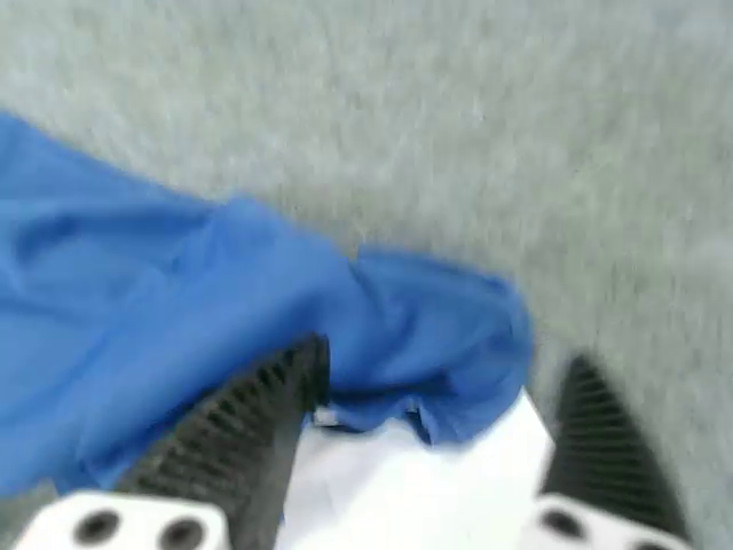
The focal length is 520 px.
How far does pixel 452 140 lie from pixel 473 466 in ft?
0.49

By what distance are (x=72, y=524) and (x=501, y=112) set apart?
238 millimetres

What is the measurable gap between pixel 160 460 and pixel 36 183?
19.0cm

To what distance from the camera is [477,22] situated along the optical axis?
0.26 metres

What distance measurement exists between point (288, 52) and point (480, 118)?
98 mm

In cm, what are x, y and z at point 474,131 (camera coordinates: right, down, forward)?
(5.5, -6.6, 25.1)

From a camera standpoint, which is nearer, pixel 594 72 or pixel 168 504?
pixel 168 504

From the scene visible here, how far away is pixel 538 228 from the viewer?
248 mm

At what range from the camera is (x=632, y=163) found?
9.95 inches

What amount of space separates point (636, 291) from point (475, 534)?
13.3 centimetres

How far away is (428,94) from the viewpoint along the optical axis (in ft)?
0.82

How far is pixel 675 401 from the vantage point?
24.3 centimetres

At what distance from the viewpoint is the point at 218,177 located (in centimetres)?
24.3

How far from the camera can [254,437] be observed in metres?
0.09

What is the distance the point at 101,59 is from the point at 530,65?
20.6cm

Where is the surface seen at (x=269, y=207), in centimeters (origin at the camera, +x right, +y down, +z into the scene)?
(-4.2, -2.8, 24.3)

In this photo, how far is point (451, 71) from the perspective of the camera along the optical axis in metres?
0.25

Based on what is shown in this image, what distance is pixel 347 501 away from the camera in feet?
0.71

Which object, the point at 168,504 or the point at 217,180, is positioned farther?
the point at 217,180

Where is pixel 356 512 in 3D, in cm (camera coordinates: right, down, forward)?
(-0.1, 10.1, 21.4)
